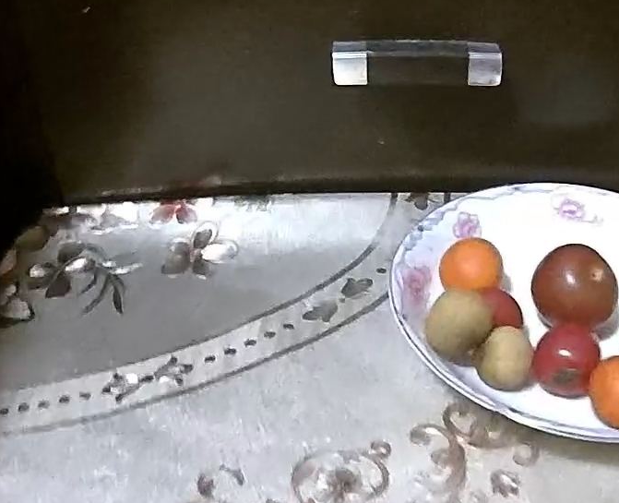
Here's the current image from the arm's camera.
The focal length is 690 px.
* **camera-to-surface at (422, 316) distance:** 306 mm.
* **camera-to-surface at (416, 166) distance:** 413 mm.
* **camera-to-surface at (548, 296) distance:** 296 mm.
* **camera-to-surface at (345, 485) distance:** 259 mm.
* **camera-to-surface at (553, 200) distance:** 369 mm.
